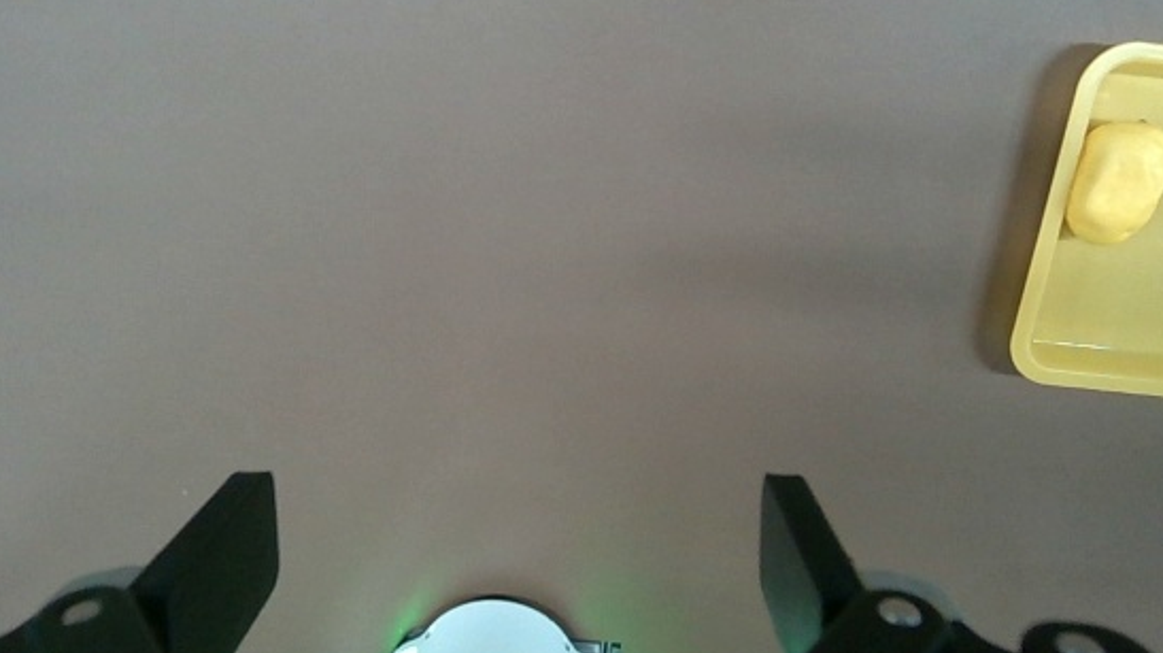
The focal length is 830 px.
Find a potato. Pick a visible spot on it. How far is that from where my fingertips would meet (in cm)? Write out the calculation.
Where the fingertips would meet: pixel (520, 529), depth ≈ 16.4 cm
Potato: pixel (1121, 177), depth ≈ 58.1 cm
Ahead = object depth - fingertip depth = 58.1 - 16.4 = 41.7 cm
Right of the fingertips ≈ 40.1 cm
Down from the fingertips ≈ -9.1 cm
Straight-line distance = √(ahead² + right² + down²) = √(41.7² + 40.1² + (-9.1)²) = 58.6 cm
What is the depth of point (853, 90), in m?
0.608
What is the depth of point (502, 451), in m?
0.699
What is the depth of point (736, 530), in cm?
70.9
